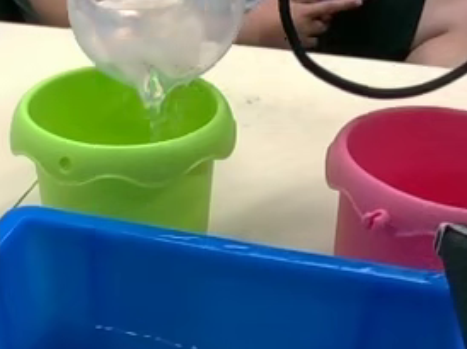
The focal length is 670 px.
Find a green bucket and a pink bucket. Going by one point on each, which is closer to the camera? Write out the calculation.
Green bucket: pixel (108, 162), depth ~ 31.7 cm
Pink bucket: pixel (399, 196), depth ~ 28.3 cm
Comparison: 28.3 < 31.7
Answer: pink bucket
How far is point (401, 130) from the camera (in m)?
0.354
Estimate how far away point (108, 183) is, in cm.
32.5
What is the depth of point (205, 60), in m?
0.359
